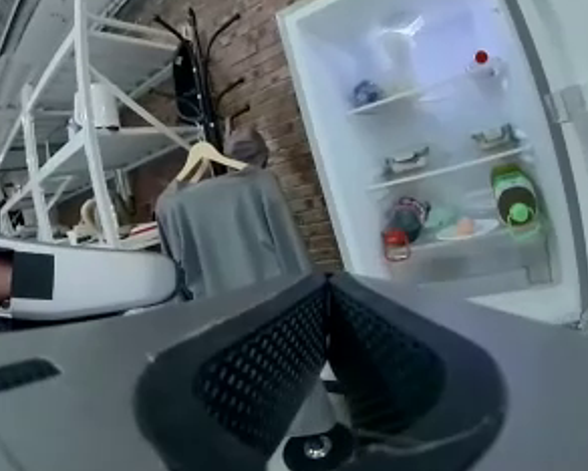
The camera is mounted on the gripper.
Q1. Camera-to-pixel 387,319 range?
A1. 0.089 metres

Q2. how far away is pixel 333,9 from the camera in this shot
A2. 0.526 metres

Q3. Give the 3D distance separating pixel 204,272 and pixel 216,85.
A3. 0.998 metres

